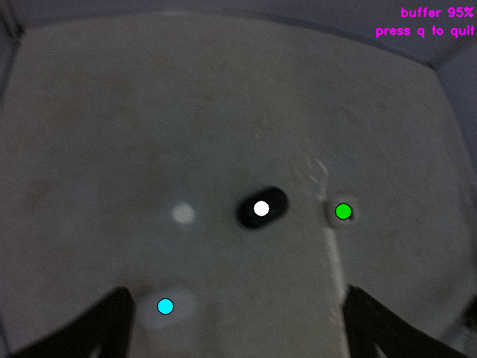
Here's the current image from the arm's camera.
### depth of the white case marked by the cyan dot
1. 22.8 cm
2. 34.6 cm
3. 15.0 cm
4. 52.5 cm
1

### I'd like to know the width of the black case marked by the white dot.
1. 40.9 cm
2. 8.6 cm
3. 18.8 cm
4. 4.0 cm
4

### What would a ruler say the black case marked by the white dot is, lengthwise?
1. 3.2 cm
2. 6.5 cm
2

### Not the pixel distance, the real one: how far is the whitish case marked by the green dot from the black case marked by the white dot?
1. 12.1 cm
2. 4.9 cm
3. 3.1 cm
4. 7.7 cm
1

